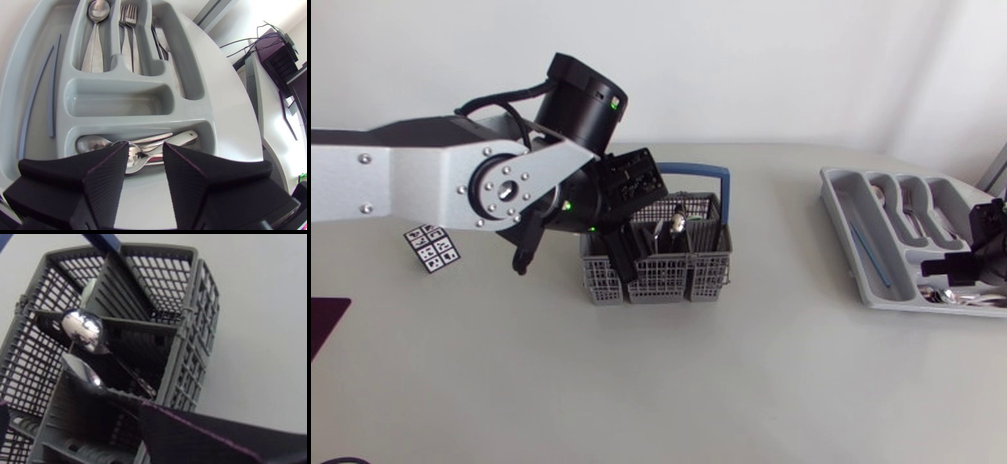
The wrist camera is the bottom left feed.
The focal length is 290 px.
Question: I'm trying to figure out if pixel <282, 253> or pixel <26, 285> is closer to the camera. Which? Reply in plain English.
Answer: The closer one is pixel <282, 253>.

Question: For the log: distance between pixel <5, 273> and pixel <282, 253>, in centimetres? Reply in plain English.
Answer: They're about 44.9 centimeters apart.

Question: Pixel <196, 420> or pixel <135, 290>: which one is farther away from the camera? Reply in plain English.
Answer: That's pixel <135, 290>.

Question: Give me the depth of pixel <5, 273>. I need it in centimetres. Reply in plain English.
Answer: Roughly 45.6 centimeters.

